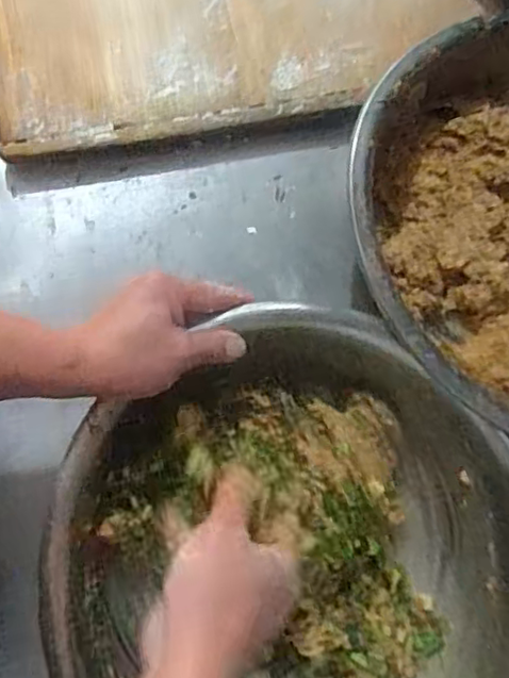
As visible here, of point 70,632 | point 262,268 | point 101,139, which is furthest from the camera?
point 262,268

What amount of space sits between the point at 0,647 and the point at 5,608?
0.087ft

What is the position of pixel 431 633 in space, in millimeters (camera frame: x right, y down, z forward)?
(130, 214, 596)

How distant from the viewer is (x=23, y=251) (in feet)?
1.91

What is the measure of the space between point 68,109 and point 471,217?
0.39 meters

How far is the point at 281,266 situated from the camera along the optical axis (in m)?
0.64

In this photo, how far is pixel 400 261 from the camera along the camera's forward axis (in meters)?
0.61

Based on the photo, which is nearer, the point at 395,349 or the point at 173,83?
the point at 395,349

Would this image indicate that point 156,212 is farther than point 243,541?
Yes

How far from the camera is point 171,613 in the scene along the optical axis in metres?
0.40

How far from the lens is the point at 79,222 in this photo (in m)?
0.59

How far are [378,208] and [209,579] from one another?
0.42 meters

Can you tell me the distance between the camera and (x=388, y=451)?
58.5 cm

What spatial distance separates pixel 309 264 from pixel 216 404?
173mm

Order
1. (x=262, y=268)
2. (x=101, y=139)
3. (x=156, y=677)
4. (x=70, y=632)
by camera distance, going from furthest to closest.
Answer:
(x=262, y=268) → (x=101, y=139) → (x=70, y=632) → (x=156, y=677)

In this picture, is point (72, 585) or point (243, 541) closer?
point (243, 541)

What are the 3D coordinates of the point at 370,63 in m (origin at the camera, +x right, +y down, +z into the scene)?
(0.119, -0.281, 0.637)

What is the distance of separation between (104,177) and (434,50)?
0.33m

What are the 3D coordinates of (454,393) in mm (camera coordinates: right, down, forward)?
(142, 32, 525)

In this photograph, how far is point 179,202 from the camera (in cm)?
61.8

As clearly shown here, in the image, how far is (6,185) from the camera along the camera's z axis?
22.82 inches

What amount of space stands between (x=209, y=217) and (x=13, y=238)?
19.0 cm

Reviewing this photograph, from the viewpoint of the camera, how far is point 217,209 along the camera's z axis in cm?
63.0
